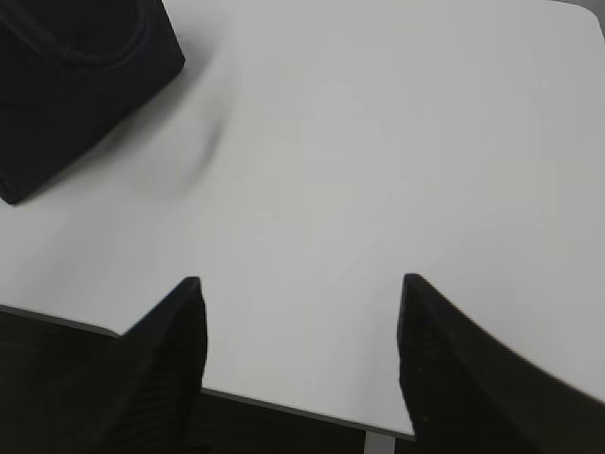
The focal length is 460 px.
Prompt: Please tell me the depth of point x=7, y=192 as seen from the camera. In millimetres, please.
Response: 374

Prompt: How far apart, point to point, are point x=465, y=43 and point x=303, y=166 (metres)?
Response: 0.277

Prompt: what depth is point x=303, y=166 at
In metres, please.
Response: 0.432

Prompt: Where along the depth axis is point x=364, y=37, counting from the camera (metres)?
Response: 0.554

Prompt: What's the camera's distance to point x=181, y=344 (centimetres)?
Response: 9.7

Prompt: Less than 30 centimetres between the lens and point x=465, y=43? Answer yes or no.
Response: No.

